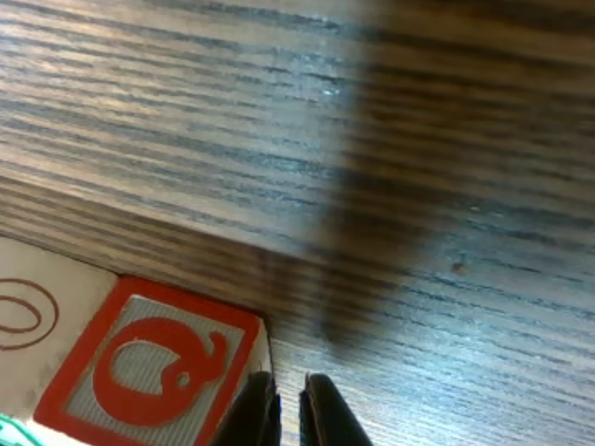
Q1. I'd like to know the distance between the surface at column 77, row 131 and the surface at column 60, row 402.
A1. 0.043 m

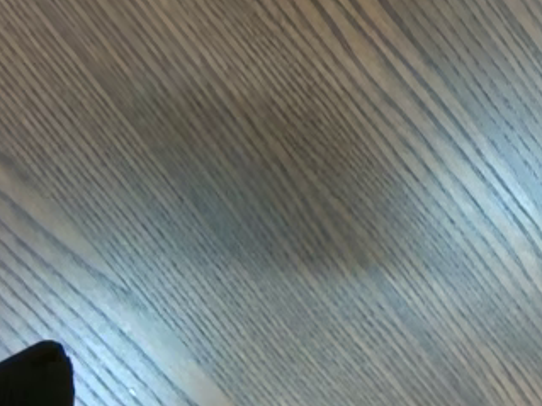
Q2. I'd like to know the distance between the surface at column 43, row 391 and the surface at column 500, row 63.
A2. 0.200 m

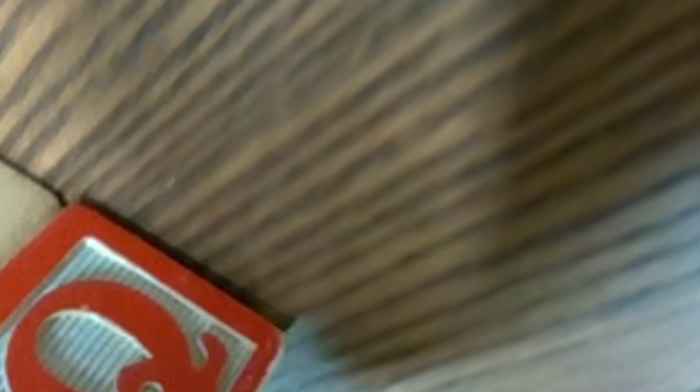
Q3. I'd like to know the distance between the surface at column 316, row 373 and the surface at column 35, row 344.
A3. 0.034 m

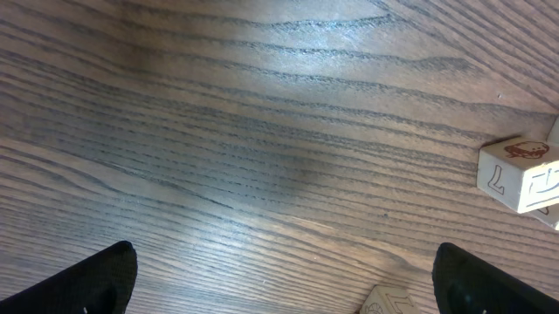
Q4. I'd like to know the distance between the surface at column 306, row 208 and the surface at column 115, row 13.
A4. 0.135 m

